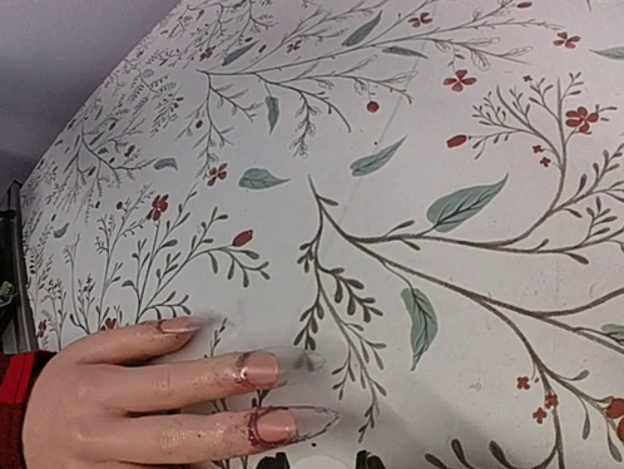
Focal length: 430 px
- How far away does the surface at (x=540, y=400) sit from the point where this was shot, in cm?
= 9.9
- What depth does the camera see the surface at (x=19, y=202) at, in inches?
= 17.5
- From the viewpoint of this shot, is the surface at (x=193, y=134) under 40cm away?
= yes
